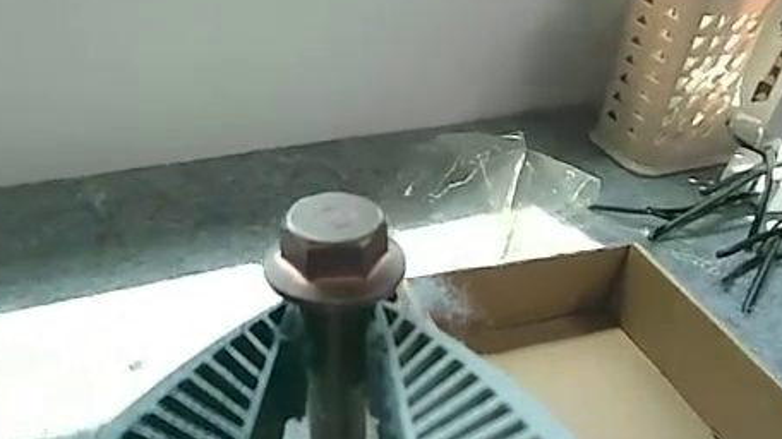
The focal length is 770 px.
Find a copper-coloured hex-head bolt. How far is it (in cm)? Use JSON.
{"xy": [336, 256], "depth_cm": 11.1}
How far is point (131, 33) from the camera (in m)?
0.477
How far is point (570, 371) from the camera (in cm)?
41.3
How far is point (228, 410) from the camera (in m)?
0.103
